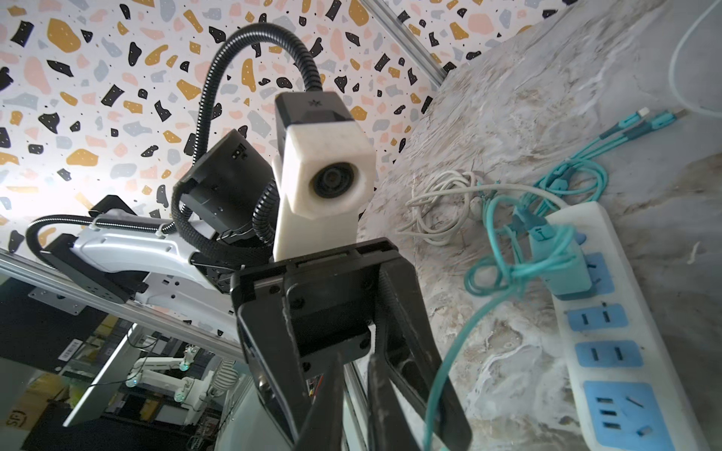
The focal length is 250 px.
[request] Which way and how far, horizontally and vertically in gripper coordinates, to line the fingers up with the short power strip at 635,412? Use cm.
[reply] Move the gripper 16.8 centimetres right and 7.4 centimetres down.
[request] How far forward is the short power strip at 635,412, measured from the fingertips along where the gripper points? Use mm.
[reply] Close to 27 millimetres.
